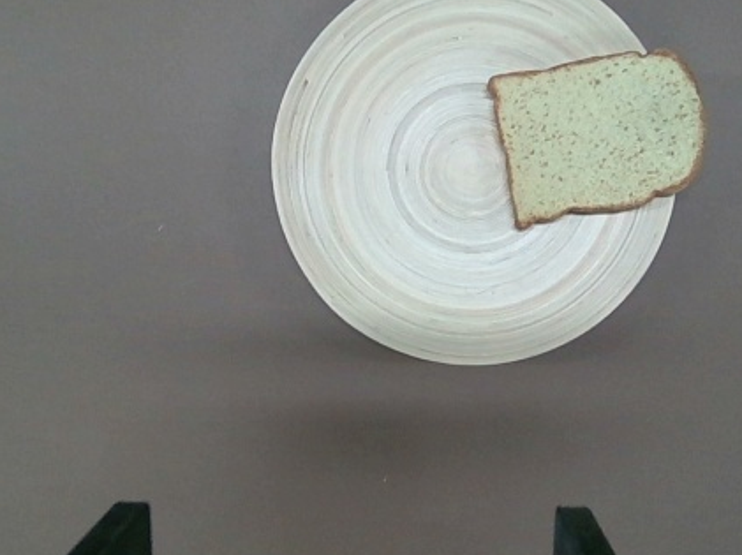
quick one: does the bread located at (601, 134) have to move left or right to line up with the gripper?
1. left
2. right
1. left
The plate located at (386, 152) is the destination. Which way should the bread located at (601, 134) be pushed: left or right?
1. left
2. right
1. left
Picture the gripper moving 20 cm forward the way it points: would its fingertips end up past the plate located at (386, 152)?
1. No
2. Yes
1. No
